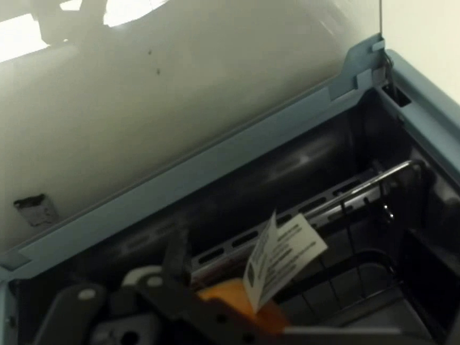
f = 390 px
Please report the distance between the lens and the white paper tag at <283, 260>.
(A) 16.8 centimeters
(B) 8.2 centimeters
A
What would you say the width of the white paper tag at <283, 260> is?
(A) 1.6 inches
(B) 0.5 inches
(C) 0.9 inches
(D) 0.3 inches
C
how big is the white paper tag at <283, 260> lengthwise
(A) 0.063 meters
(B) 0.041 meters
B
